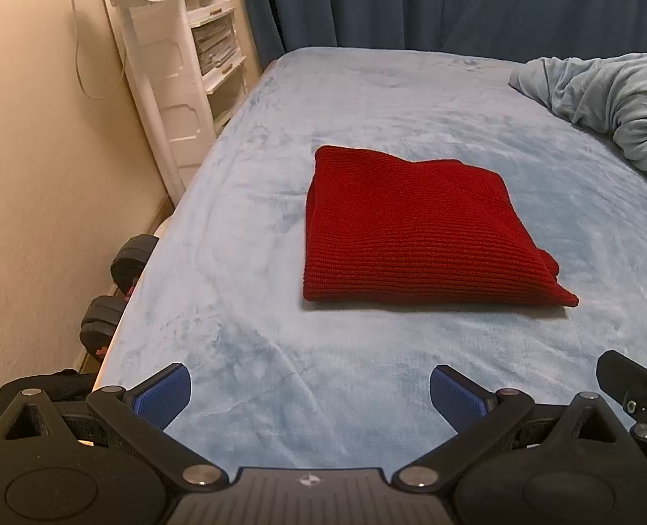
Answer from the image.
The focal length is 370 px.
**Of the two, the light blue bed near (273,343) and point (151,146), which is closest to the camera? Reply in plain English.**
The light blue bed near (273,343), by the look of it.

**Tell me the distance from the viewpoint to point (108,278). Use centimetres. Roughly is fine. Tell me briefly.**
Approximately 97 cm.

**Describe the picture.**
A black gripper with blue pads faces a folded red knit item lying on a bed with a soft light blue cover, with dumbbells and a white shelf unit off to the left.

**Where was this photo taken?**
It was taken indoors, in what looks like a bedroom.

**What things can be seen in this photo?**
A folded red knit item, a bed with a light blue cover, a bunched-up pale blue cloth, black dumbbells, a white shelf unit, a dark blue curtain and a black gripper are in view.

